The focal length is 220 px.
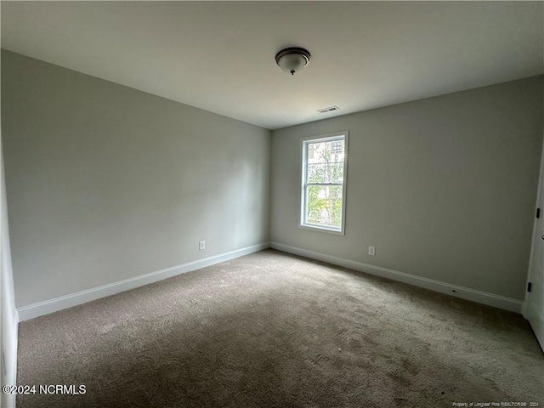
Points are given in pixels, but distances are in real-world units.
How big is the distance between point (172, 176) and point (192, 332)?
2057mm

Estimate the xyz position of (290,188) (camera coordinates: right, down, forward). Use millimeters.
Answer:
(361, -311, 4441)

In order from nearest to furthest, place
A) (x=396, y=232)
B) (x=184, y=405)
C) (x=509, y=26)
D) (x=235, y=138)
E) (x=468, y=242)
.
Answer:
(x=184, y=405)
(x=509, y=26)
(x=468, y=242)
(x=396, y=232)
(x=235, y=138)

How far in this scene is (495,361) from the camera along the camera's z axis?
1.74 m

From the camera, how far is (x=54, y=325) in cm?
208

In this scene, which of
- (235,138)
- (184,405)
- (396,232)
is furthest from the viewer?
(235,138)

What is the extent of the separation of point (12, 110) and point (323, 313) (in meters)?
3.53

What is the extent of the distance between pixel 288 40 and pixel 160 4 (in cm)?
93

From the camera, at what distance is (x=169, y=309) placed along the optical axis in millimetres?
2396

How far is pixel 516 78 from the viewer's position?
234cm

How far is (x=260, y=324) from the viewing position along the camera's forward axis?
216cm

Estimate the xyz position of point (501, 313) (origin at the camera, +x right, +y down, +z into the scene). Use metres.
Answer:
(2.46, 1.17, 2.41)

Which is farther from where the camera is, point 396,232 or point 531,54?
point 396,232

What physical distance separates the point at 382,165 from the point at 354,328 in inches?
89.6

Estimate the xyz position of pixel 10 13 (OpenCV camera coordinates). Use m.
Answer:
(-1.80, -1.31, 1.55)

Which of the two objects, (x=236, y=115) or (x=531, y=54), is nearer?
(x=531, y=54)

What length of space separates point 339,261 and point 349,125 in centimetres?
224

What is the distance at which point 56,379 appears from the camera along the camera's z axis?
1.52 meters

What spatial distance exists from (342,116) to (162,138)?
276 cm

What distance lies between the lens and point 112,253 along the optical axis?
2.69 meters

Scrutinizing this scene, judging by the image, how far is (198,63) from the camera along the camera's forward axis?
2.17 meters

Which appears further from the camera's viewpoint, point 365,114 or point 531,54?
point 365,114

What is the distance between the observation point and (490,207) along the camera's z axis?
8.32 ft
